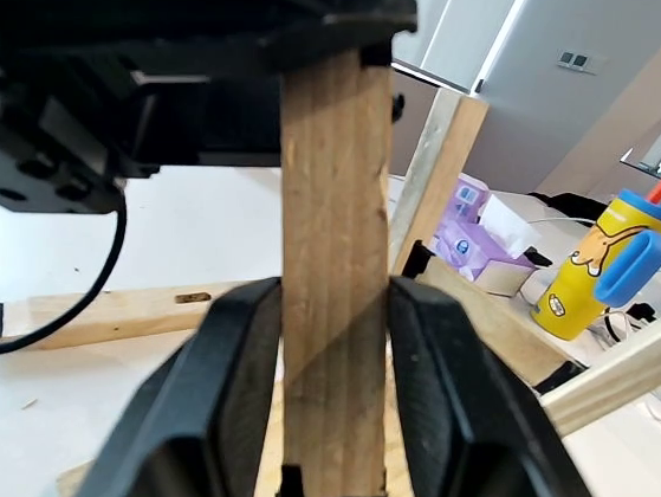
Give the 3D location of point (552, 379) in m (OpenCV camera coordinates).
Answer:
(0.117, 0.069, 0.187)

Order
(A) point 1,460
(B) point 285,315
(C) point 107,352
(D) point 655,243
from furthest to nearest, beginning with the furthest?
(D) point 655,243, (C) point 107,352, (A) point 1,460, (B) point 285,315

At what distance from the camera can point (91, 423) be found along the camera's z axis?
8.27 inches

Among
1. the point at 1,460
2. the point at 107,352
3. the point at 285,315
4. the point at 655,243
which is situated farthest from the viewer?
the point at 655,243

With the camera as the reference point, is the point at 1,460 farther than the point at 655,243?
No

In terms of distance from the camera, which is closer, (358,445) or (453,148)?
(358,445)

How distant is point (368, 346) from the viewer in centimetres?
9.6

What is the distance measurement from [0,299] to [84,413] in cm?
12.3

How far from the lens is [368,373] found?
0.314 feet

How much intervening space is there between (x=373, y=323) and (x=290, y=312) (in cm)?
2.3

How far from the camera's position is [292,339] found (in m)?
0.096

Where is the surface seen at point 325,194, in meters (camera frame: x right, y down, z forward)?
(-0.001, -0.014, 0.096)

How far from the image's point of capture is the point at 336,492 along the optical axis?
9.7cm

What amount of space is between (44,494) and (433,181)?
0.270 meters

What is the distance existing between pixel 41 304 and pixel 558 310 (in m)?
0.583

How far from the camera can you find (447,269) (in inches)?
8.89

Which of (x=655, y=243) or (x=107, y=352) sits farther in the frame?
(x=655, y=243)

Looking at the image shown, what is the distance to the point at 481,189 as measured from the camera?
2.063 feet

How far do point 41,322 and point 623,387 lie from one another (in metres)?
0.334

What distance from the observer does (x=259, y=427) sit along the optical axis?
2.89 inches

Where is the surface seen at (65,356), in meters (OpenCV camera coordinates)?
(-0.183, 0.075, 0.240)

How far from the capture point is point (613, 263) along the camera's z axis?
0.451m

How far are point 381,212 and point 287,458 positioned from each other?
72 mm
